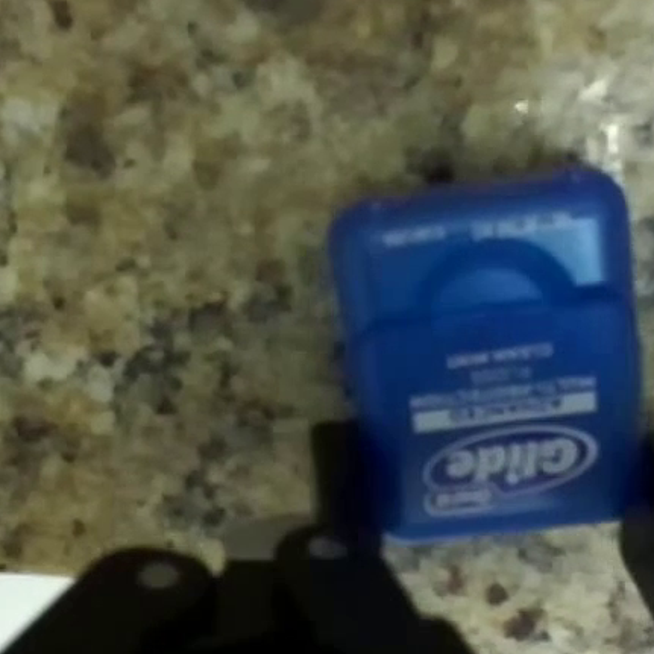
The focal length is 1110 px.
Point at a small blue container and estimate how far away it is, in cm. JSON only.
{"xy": [490, 334], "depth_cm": 14.5}
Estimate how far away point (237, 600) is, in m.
0.124
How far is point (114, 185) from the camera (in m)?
0.168
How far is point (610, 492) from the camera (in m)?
0.153
